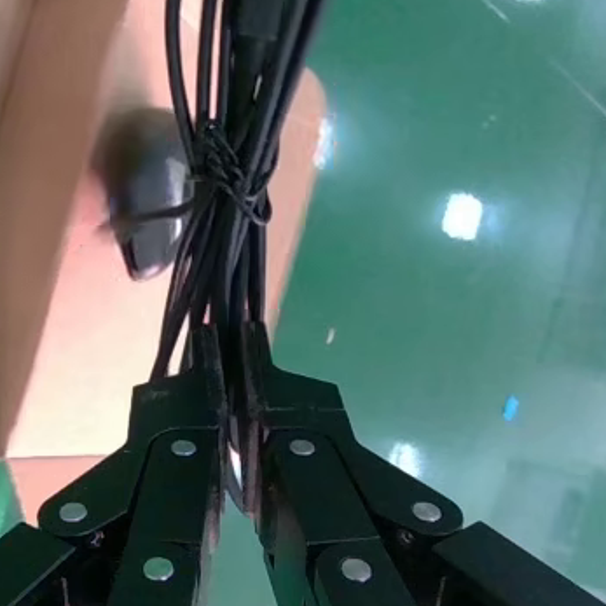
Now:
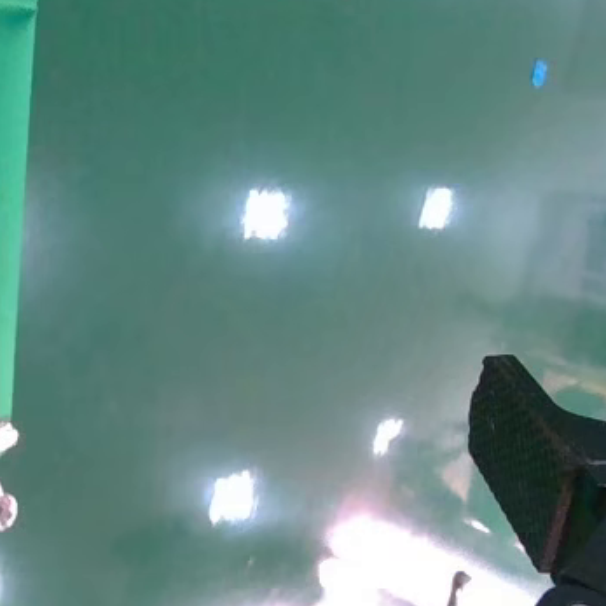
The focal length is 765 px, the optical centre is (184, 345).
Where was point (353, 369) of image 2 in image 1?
out of view
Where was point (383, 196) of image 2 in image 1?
out of view
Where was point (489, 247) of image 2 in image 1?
out of view
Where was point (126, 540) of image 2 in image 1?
out of view
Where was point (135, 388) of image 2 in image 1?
out of view
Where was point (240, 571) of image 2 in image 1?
out of view
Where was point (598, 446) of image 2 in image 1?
on the gripper
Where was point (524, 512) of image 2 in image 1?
on the gripper
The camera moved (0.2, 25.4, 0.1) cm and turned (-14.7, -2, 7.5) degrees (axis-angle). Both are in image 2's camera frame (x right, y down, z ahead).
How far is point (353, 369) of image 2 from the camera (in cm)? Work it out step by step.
Match in image 1: out of view, so can't triangulate
Depth ≈ 73.9 cm
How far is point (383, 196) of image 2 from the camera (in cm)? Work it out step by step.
Match in image 1: out of view, so can't triangulate
Depth ≈ 68.7 cm
